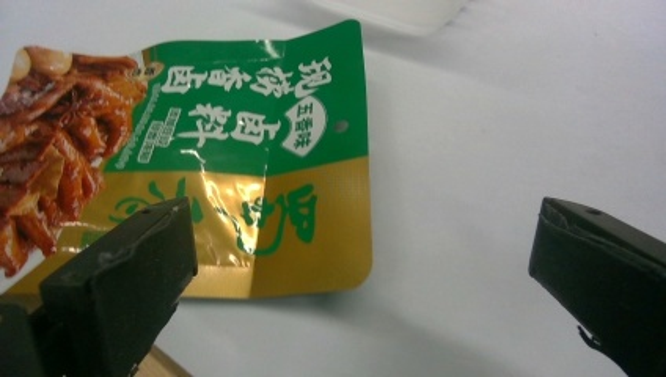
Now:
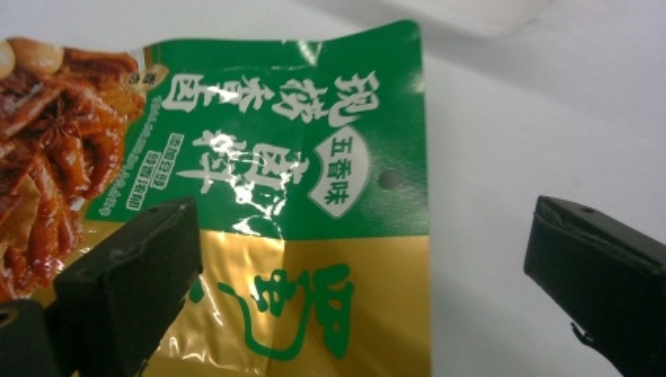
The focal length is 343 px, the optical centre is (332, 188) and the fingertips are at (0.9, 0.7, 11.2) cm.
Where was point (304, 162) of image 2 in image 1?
[276, 123]
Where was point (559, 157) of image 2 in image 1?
[471, 114]
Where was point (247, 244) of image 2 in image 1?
[236, 179]
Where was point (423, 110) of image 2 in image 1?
[364, 80]
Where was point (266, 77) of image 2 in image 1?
[244, 67]
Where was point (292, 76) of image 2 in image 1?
[265, 65]
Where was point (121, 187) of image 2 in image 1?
[132, 148]
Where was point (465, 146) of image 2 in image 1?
[401, 112]
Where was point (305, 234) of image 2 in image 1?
[280, 170]
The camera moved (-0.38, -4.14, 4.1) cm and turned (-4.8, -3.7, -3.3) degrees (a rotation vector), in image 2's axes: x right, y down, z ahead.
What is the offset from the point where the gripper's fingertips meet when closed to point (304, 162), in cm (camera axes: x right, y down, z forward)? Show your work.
Match in image 1: (276, 123)
Lens distortion: small
Without the rotation = (276, 123) rotated by (4.8, 3.7, 3.3) degrees = (302, 91)
Disparity in y = 91 - 162 = -71 px
Pixels from centre = 91 - 188 = -97 px
Depth = (focal length * move down - pixels from centre * move ahead) / disparity = (343 * (-4.14) - (-97) * 4.1) / (-71) = (-1420.02 - (-397.7)) / (-71) = -1022.32 / (-71) = 14.4 cm
Right of the camera = (x - centre x) * depth / focal length = (304 - 332) * 14.4 / 343 = -1.2 cm
Down from the camera = (y - centre y) * depth / focal length = (162 - 188) * 14.4 / 343 = -1.1 cm
From the fingertips = (right, down, depth) - fingertips = (-1.2, -1.1, 14.4) - (0.9, 0.7, 11.2) = (-2.1, -1.8, 3.2) cm
Between the fingers? no
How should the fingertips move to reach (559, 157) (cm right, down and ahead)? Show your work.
Match in image 1: (471, 114)
Lens distortion: small
Without the rotation = (471, 114) rotated by (4.8, 3.7, 3.3) degrees = (506, 90)
Disparity in y = 90 - 157 = -67 px
Pixels from centre = 90 - 188 = -98 px
Depth = (focal length * move down - pixels from centre * move ahead) / disparity = (343 * (-4.14) - (-98) * 4.1) / (-67) = (-1420.02 - (-401.8)) / (-67) = -1018.22 / (-67) = 15.2 cm
Right of the camera = (x - centre x) * depth / focal length = (559 - 332) * 15.2 / 343 = 10.1 cm
Down from the camera = (y - centre y) * depth / focal length = (157 - 188) * 15.2 / 343 = -1.4 cm
From the fingertips = (right, down, depth) - fingertips = (10.1, -1.4, 15.2) - (0.9, 0.7, 11.2) = (9.2, -2.1, 4.0) cm
Between the fingers? no
